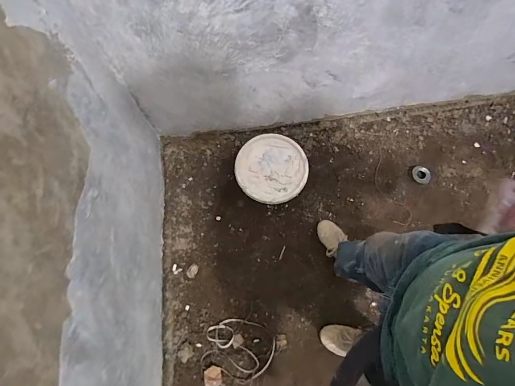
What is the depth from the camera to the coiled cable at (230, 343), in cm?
118.8
